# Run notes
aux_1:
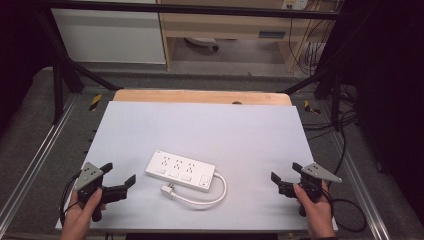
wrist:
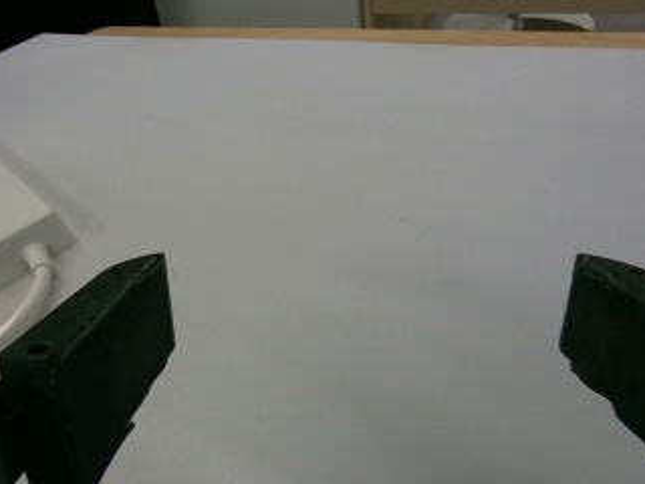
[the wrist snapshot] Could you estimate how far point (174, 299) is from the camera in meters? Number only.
0.21
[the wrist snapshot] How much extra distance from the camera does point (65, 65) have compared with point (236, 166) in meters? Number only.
0.22
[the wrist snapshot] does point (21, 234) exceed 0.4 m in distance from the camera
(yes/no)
no
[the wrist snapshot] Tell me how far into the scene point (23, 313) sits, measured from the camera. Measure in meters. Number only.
0.20
